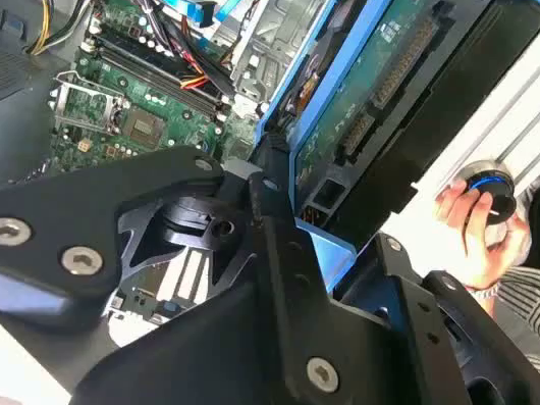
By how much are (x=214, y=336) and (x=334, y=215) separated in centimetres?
6.4

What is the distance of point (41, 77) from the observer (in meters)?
0.397

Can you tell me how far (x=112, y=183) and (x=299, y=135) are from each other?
7.8 cm

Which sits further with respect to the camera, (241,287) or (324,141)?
(324,141)

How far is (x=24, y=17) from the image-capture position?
420mm

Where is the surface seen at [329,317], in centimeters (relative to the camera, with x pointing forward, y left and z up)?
(7.5, -1.1, -2.1)

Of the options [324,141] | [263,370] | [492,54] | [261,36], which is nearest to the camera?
[263,370]

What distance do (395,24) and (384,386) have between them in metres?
0.088

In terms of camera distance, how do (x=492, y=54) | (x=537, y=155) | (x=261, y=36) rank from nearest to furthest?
(x=492, y=54) → (x=261, y=36) → (x=537, y=155)

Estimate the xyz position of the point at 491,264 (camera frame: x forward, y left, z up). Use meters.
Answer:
(0.500, -0.280, -0.079)

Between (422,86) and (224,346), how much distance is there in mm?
79

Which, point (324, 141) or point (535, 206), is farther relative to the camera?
point (535, 206)

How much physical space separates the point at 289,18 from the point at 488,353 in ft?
0.799

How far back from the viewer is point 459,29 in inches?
3.72

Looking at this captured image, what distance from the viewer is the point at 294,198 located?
126 millimetres

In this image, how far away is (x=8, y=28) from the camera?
1.398 feet

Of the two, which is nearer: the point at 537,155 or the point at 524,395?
the point at 524,395

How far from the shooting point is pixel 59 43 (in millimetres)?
432

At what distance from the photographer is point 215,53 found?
425 millimetres

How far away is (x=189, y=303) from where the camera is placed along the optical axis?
19.00 inches

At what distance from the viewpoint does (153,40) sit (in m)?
0.409

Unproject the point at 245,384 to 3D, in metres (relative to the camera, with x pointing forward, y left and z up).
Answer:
(0.063, 0.004, -0.028)

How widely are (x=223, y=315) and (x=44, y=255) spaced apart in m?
0.031
